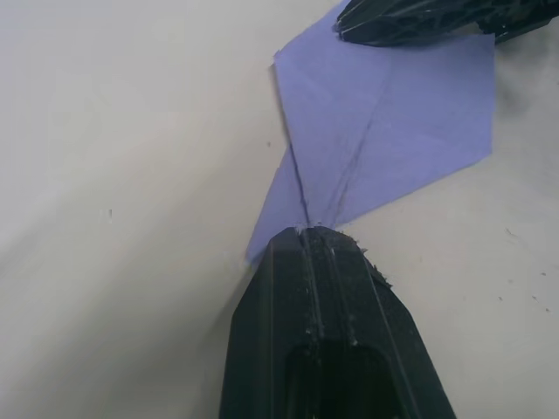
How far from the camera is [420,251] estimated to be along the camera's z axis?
10.9cm

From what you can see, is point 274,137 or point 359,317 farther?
point 274,137

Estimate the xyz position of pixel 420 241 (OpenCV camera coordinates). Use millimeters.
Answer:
(45, 10, 111)

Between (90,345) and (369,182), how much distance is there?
0.090 meters

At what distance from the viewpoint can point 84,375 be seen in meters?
0.083

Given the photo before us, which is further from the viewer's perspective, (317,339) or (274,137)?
(274,137)

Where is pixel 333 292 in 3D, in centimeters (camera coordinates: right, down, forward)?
(1.0, 1.5, 6.2)

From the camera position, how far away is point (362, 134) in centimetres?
11.6

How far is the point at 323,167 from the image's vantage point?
4.35 inches

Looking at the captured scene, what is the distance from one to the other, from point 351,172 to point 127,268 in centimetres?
7.3

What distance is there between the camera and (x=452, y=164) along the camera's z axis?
121mm

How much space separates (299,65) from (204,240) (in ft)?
0.255

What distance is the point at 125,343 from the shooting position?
0.087 meters

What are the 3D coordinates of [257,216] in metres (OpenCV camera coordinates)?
(-0.007, 0.002, 0.105)

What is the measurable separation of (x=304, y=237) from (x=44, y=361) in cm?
7.1

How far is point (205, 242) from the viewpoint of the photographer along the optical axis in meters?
0.101

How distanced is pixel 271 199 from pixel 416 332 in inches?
2.30

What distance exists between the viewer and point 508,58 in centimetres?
16.5

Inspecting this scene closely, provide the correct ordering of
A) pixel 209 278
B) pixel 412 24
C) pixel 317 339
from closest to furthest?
pixel 317 339 < pixel 209 278 < pixel 412 24

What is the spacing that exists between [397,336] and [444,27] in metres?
0.134

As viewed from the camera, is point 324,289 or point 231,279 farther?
point 231,279

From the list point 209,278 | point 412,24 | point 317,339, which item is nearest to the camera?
point 317,339

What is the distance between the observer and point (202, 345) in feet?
0.292
